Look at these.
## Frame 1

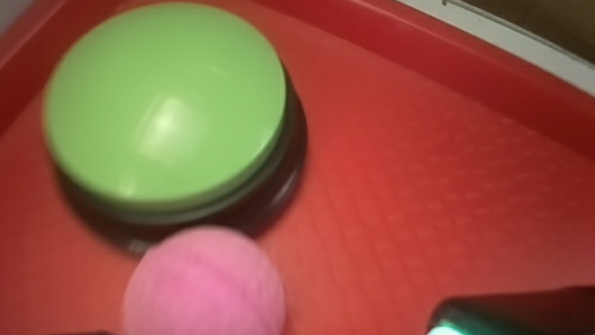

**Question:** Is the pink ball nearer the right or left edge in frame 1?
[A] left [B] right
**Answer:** A

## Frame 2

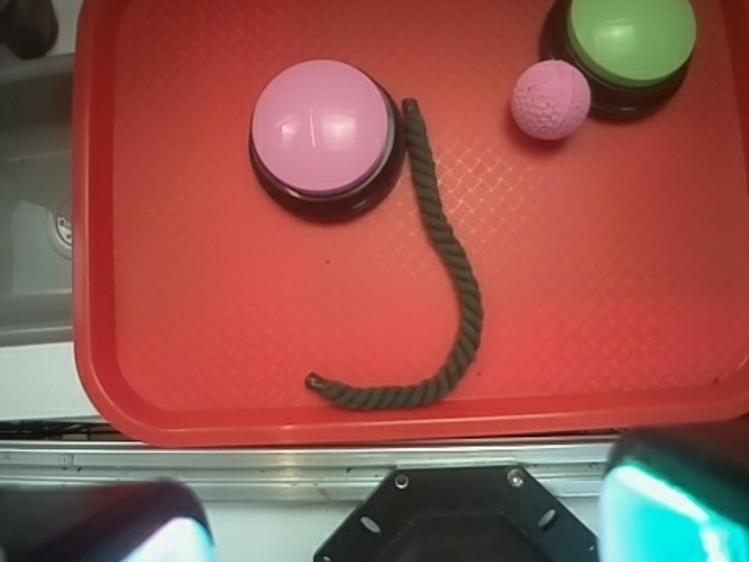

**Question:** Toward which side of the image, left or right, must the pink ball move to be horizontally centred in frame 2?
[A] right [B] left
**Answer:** B

